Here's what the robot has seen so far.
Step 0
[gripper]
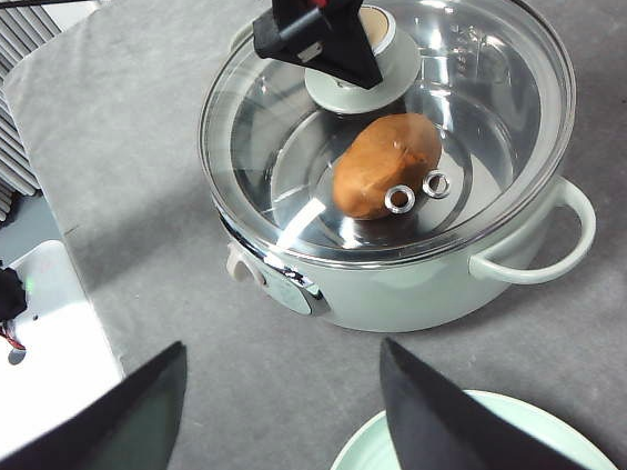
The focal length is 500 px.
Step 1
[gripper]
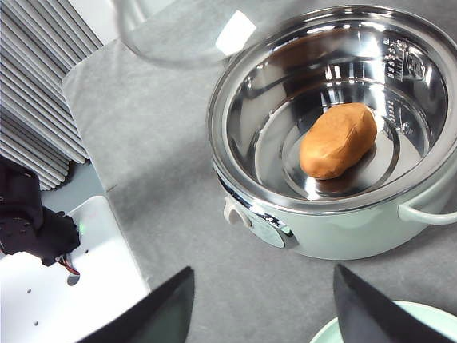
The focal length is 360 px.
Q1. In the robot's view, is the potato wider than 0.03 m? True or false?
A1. True.

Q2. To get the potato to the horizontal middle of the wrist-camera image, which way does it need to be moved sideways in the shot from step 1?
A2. Left.

